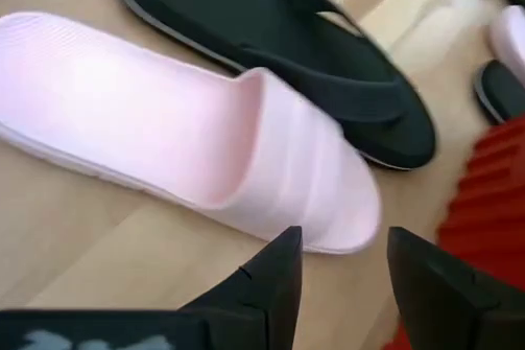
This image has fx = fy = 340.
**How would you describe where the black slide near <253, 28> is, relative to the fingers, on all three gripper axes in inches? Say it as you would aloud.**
two inches to the left, then three inches up, then seven inches forward

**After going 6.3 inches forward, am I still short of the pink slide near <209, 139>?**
no

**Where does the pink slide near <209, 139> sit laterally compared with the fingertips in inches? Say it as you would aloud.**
three inches to the left

